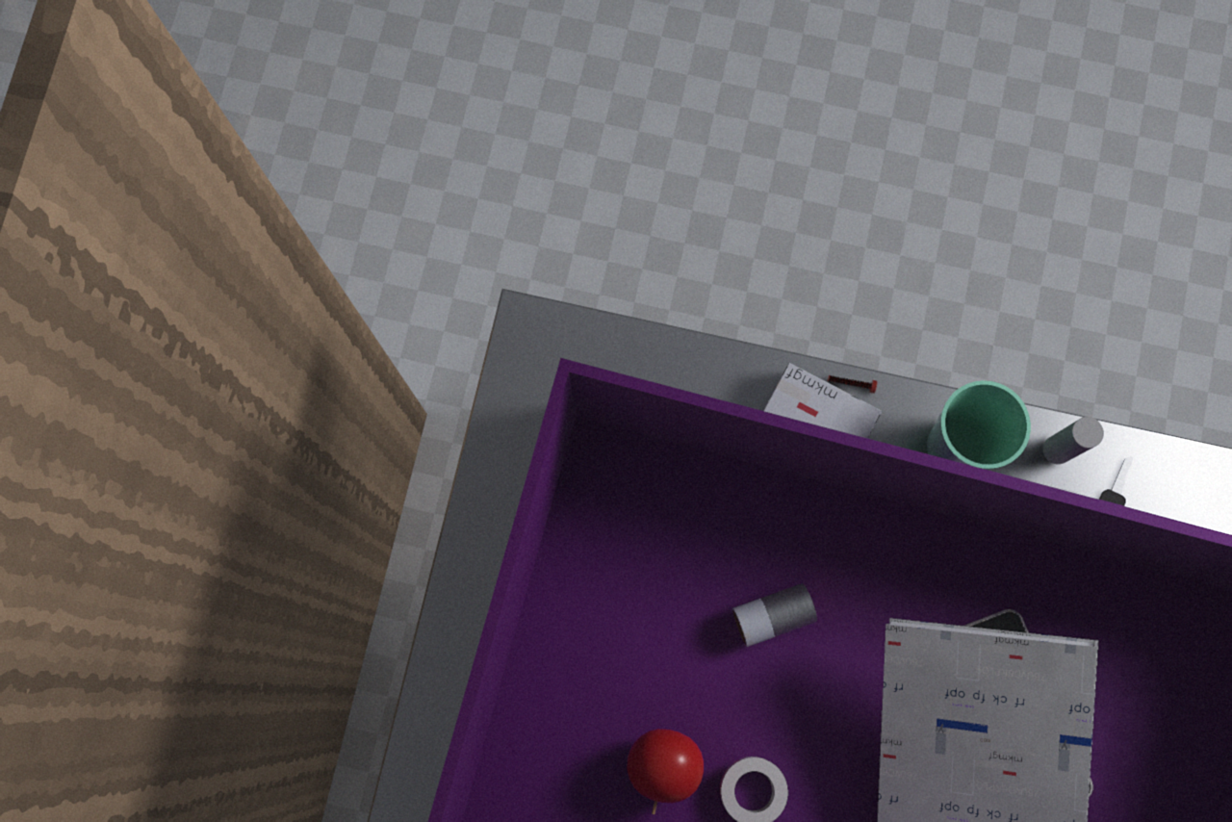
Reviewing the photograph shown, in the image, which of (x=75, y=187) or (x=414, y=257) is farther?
(x=414, y=257)

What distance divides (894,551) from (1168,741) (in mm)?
265

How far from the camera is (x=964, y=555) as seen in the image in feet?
3.875

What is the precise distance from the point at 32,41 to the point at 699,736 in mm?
718

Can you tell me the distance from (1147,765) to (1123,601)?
0.434ft

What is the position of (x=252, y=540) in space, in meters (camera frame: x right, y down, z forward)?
(-0.330, 0.118, 1.292)

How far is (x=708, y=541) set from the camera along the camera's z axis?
1.184m

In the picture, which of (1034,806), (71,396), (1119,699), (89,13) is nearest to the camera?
(89,13)

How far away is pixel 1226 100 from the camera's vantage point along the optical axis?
83.42 inches

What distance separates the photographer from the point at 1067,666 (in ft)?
3.413

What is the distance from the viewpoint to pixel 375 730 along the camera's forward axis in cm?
194.1

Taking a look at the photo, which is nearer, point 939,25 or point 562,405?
point 562,405

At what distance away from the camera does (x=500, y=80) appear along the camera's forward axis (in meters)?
2.129

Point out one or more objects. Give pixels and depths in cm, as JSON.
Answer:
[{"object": "battery", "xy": [775, 614], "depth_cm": 113.9}, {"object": "cup", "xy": [981, 426], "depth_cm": 118.7}]

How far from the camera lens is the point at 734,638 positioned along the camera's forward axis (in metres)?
1.168

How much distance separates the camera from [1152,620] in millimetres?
1170

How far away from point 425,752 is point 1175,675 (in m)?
0.614

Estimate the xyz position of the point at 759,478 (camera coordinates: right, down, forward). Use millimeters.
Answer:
(121, 57, 1194)
